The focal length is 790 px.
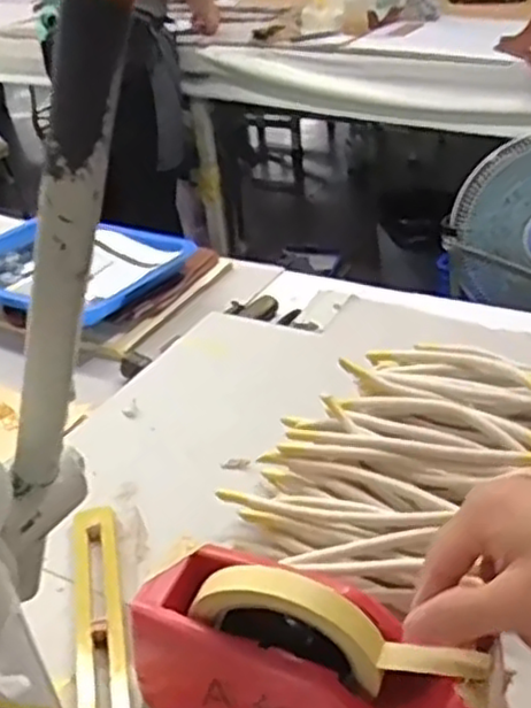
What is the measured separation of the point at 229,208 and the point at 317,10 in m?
0.564

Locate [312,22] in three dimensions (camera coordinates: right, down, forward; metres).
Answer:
(0.115, -0.810, 2.002)

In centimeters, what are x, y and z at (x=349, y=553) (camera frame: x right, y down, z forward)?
(5.7, 13.4, 52.2)

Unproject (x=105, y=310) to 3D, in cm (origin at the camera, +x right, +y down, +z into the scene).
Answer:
(-18.3, -4.8, 91.7)

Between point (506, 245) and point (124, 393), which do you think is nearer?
point (124, 393)

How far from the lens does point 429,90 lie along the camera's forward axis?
1.871m

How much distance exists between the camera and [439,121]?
190.1 cm

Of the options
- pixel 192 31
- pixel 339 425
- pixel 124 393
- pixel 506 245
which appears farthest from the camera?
pixel 192 31

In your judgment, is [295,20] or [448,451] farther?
[295,20]

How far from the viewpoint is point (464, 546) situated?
0.368 metres

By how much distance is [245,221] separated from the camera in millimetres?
2336

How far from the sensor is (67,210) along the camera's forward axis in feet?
0.752

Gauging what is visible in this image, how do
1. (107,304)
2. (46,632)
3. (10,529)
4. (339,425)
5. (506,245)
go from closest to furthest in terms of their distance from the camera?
(10,529), (46,632), (339,425), (107,304), (506,245)

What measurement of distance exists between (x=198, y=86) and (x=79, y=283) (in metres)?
1.946

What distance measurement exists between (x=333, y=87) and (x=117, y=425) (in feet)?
4.933

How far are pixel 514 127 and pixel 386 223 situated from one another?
43.2cm

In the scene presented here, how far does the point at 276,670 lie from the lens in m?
0.395

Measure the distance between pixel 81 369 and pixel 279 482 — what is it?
0.359 m

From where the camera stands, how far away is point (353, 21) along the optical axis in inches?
77.63

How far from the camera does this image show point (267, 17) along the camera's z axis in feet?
7.063

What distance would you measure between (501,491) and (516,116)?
1563 millimetres

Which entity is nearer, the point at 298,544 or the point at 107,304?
the point at 298,544

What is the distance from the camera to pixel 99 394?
839 millimetres
